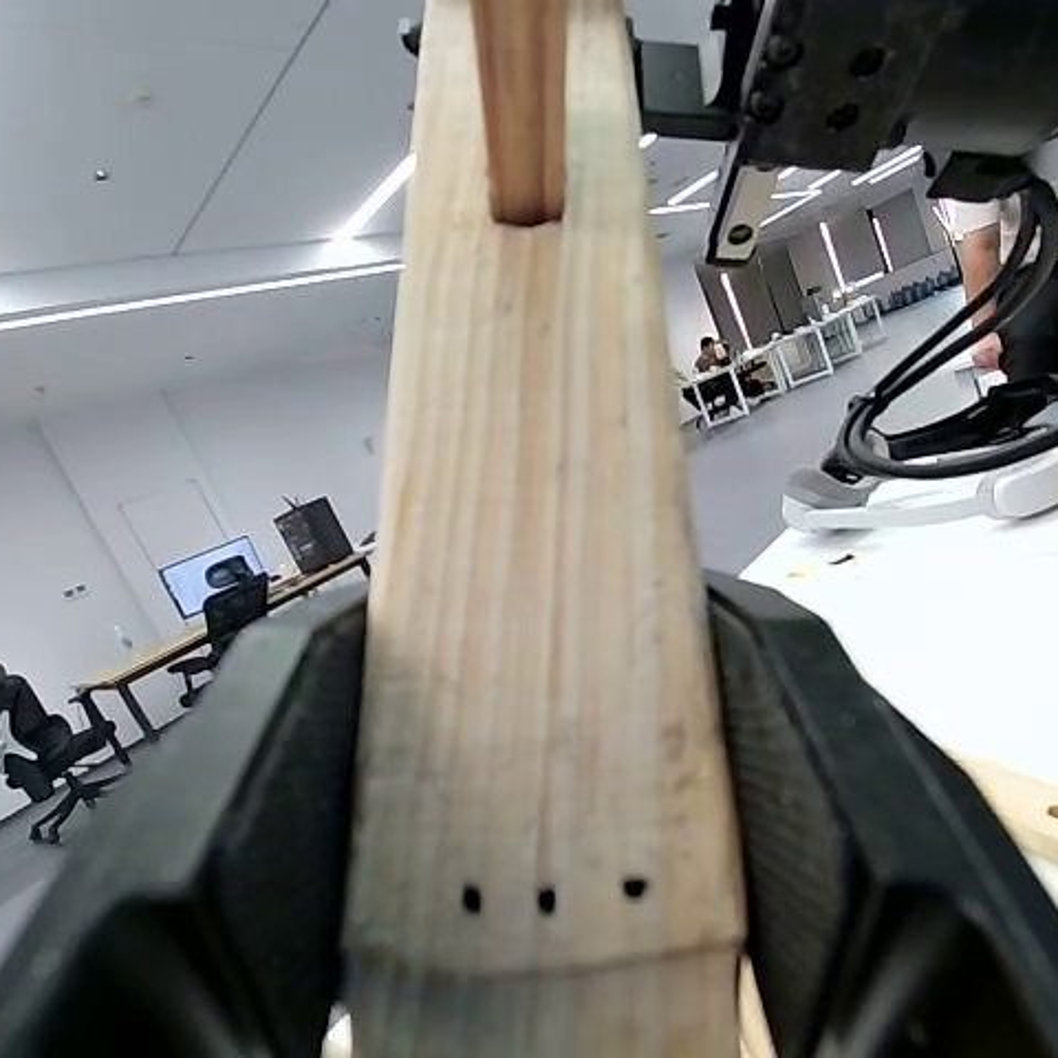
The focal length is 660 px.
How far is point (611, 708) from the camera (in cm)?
7.3
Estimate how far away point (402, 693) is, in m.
0.075
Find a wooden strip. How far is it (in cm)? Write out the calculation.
Location: (519, 31)
Edge pixels: (483, 112), (563, 112)
Span in pixels = 563 − 483 = 80 px
True span ≈ 1.1 cm
Depth = focal length × true span / span in pixels = 660 × 1.1 / 80 = 9.1 cm
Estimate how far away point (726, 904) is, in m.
0.066
